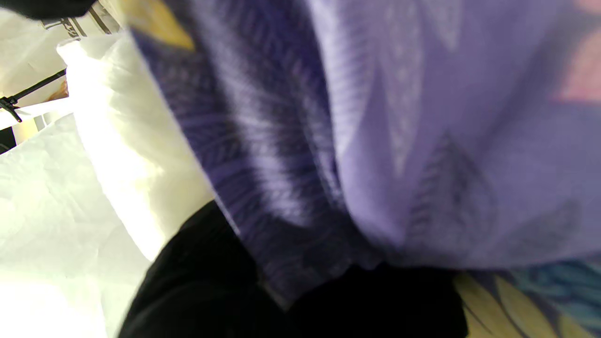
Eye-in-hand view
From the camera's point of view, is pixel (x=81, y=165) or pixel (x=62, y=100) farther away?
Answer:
pixel (x=62, y=100)
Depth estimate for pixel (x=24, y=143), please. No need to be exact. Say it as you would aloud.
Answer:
six hundred four millimetres
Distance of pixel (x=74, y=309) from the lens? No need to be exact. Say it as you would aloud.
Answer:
four hundred seventy millimetres
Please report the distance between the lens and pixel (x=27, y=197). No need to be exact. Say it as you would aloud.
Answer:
five hundred seventy-nine millimetres
